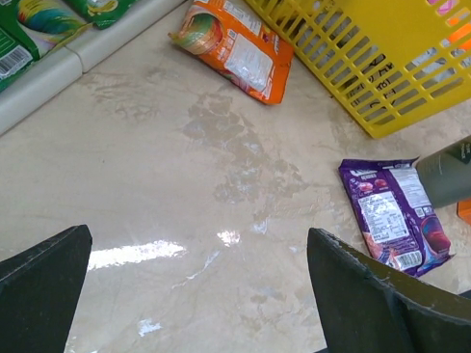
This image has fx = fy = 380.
Which side of the frame should the arm head for if it wants to touch the yellow basket at (403, 25): right or left?
a. right b. left
a.
If the robot was trying to centre the purple bag at (401, 229), did its aim overshoot to the left?
a. yes b. no
a.
